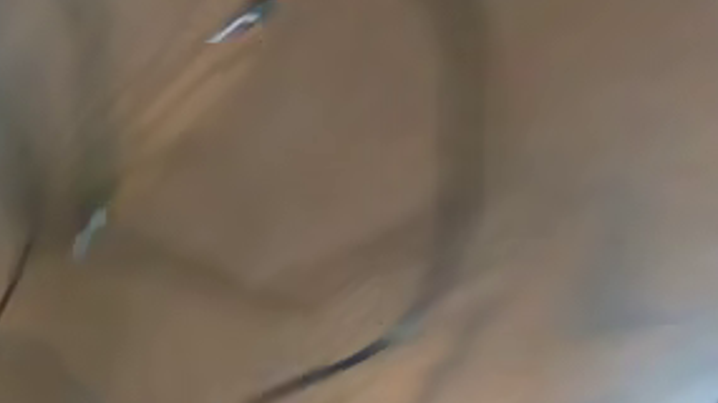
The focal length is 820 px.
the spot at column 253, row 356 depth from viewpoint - 48.1 cm
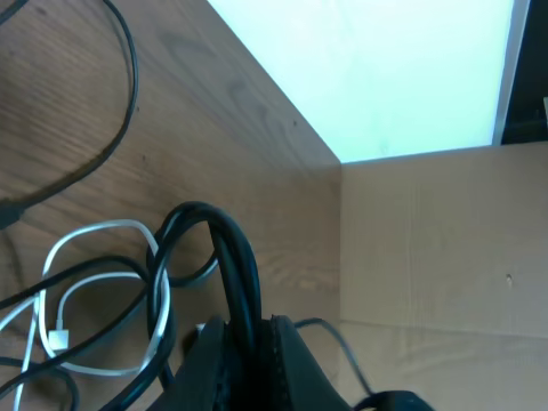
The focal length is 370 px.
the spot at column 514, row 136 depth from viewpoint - 89.1 cm
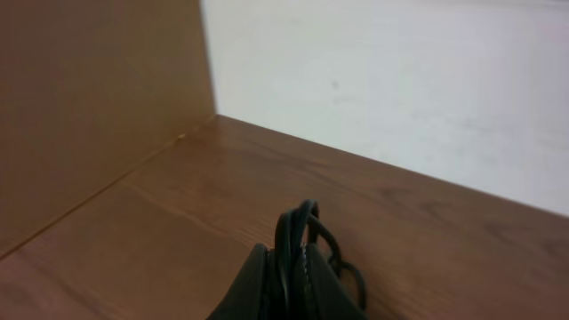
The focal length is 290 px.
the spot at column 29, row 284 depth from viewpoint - 43.4 cm
